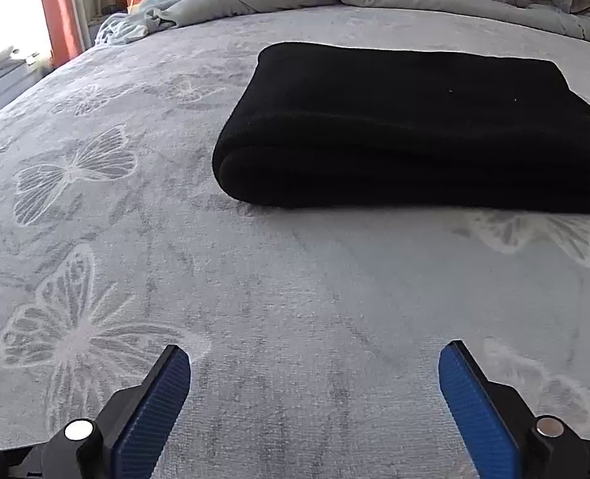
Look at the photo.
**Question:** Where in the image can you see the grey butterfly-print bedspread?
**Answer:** [126, 267]

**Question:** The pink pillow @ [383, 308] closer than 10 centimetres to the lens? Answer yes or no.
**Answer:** no pink pillow in this image

